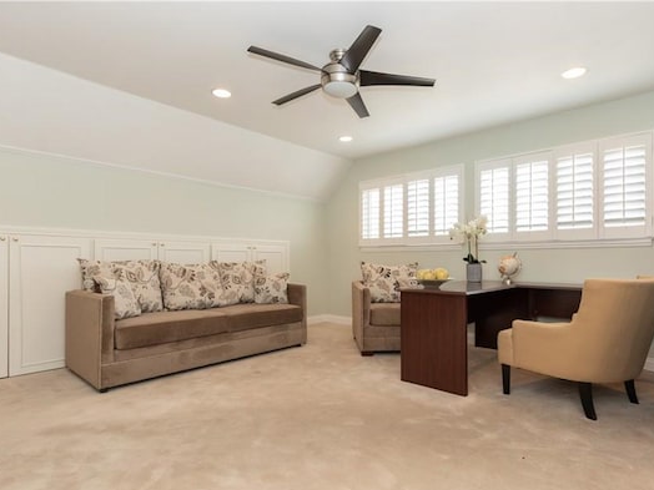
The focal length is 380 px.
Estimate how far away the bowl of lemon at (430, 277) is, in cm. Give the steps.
Edges: (415, 277), (449, 274)
True span ≈ 27.4 cm
Span in the image = √((449 − 415)² + (277 − 274)²) = 34 px
Depth = focal length × true span ÷ span in the image = 380 × 27.4 ÷ 34 = 306.2 cm
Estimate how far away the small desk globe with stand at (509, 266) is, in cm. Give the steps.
Edges: (501, 257), (512, 282)
True span ≈ 28.1 cm
Span in the image = √((512 − 501)² + (282 − 257)²) = 27 px
Depth = focal length × true span ÷ span in the image = 380 × 28.1 ÷ 27 = 395.5 cm
